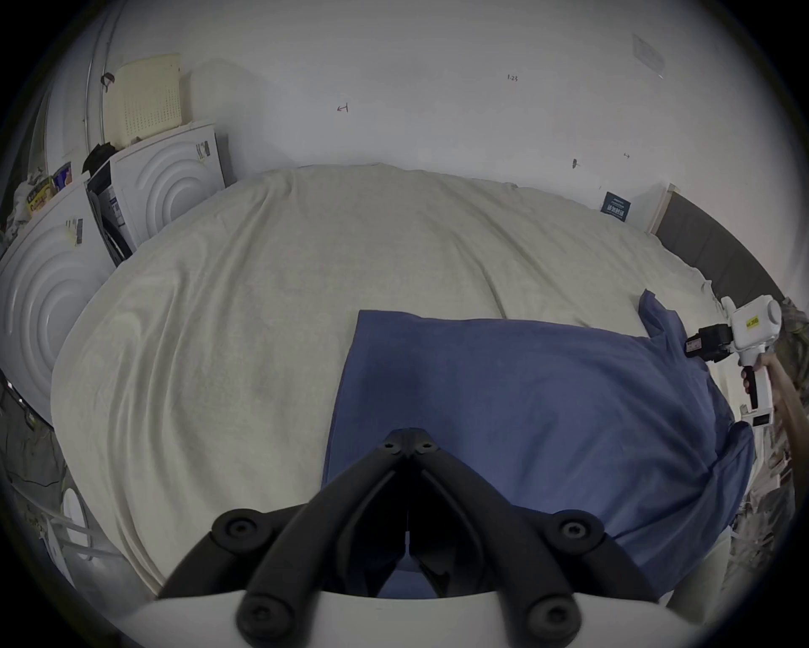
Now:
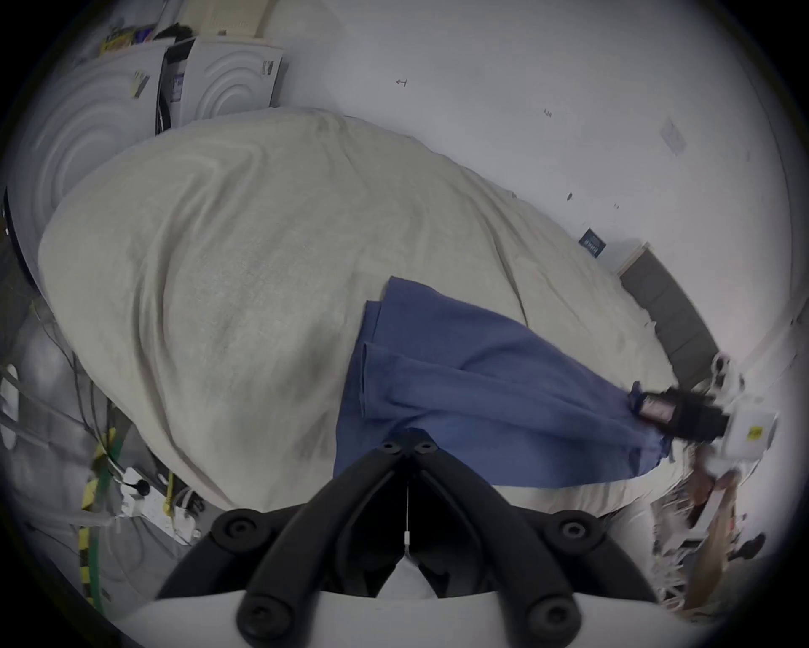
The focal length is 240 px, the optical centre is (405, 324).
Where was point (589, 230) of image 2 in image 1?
[608, 193]
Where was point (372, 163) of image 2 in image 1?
[307, 242]
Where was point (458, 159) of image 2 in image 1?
[437, 167]
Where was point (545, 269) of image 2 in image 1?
[583, 307]
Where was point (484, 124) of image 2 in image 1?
[449, 117]
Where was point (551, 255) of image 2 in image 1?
[584, 267]
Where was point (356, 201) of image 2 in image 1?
[267, 351]
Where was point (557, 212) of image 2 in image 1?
[567, 186]
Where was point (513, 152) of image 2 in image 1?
[494, 137]
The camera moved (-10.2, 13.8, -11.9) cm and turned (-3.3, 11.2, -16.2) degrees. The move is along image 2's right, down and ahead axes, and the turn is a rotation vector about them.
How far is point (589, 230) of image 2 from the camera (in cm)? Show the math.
Same point in image 1: (608, 193)
Lens distortion: too large to triangulate
Depth by eye ≈ 101.7 cm
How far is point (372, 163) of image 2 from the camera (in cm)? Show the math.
Same point in image 1: (307, 242)
Lens distortion: too large to triangulate
Depth by eye ≈ 41.7 cm
